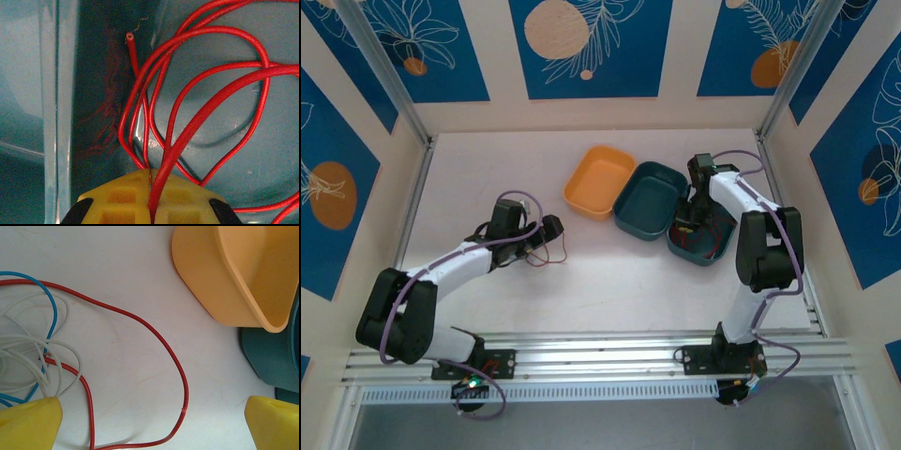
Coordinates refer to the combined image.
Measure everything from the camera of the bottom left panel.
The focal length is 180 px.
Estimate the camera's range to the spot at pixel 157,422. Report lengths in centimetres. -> Roughly 17.7 cm.
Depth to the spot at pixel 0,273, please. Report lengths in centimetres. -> Roughly 10.8 cm.
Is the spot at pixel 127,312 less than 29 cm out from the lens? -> Yes.
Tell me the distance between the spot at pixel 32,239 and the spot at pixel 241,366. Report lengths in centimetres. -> Roughly 28.0 cm.
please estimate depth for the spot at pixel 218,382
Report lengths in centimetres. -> Roughly 23.6 cm.
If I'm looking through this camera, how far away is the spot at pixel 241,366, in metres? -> Roughly 0.268 m.
